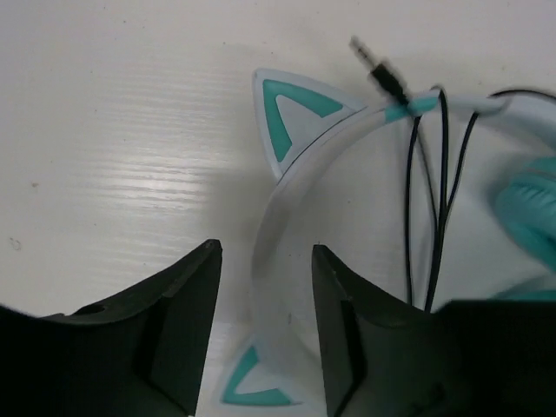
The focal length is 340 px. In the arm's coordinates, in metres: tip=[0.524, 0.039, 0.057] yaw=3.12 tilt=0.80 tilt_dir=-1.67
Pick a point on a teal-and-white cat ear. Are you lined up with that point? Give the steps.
Teal-and-white cat ear: at (298, 108)
Where the gripper would land if lowered vertically: (264, 249)
Offset right in the image ≈ 0.014 m
Offset up in the image ≈ 0.059 m
Image right, in the arm's axes = (cos(yaw), sin(yaw)) = (cos(3.12), sin(3.12)) = (-1.000, 0.022)
Image up, in the arm's axes = (-sin(yaw), cos(yaw)) = (-0.022, -1.000)
Move = offset right × image right + offset up × image up = 0.014 × (-1.000, 0.022) + 0.059 × (-0.022, -1.000) = (-0.015, -0.059) m
Goal = tip + move = (0.524, 0.039) + (-0.015, -0.059) = (0.509, -0.020) m
Distance to move = √((-0.015)² + (-0.059)²) = 0.061 m
Lined up (within 0.02 m)? 0.061 ≥ 0.02, so no
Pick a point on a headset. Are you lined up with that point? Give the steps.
Headset: at (328, 121)
Where the gripper would land if lowered vertically: (264, 249)
Offset right in the image ≈ 0.026 m
Offset up in the image ≈ 0.055 m
Image right, in the arm's axes = (cos(yaw), sin(yaw)) = (cos(3.12), sin(3.12)) = (-1.000, 0.022)
Image up, in the arm's axes = (-sin(yaw), cos(yaw)) = (-0.022, -1.000)
Move = offset right × image right + offset up × image up = 0.026 × (-1.000, 0.022) + 0.055 × (-0.022, -1.000) = (-0.027, -0.054) m
Goal = tip + move = (0.524, 0.039) + (-0.027, -0.054) = (0.497, -0.015) m
Distance to move = √((-0.027)² + (-0.054)²) = 0.060 m
Lined up (within 0.02 m)? 0.060 ≥ 0.02, so no
